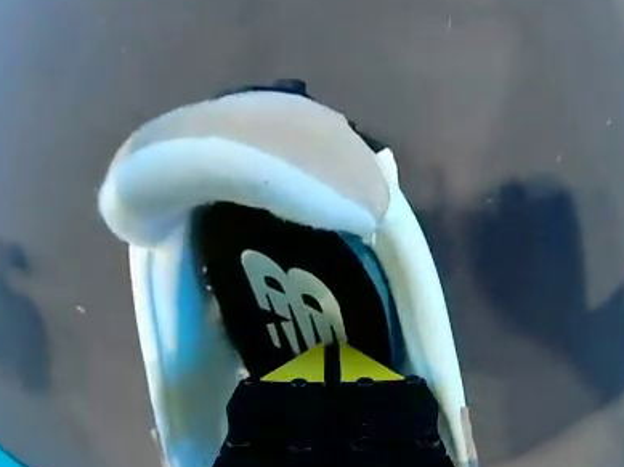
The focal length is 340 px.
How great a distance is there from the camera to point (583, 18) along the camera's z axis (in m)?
0.135

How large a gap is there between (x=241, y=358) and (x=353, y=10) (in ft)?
0.580

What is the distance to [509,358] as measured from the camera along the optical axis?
0.158m

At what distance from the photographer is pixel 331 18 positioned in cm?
15.5

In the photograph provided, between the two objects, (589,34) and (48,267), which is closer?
(589,34)

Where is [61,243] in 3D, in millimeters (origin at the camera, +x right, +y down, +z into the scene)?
(-168, 9, 182)

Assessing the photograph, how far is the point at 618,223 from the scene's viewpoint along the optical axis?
0.145 m

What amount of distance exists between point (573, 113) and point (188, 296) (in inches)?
8.33

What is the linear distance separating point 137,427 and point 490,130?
0.948ft

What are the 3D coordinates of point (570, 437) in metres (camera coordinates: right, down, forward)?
(0.180, 0.152, 0.157)

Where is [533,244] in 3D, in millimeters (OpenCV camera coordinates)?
(117, 7, 153)

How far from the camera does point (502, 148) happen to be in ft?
0.495

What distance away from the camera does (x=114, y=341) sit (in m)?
0.182

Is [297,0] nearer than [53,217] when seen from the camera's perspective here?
Yes

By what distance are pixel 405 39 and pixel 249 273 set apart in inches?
5.56

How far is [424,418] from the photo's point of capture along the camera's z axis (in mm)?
69

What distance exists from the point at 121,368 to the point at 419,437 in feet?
0.641

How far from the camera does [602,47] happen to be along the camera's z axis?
0.136 m

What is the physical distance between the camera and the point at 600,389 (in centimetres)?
15.2

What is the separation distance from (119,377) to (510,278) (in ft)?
0.803
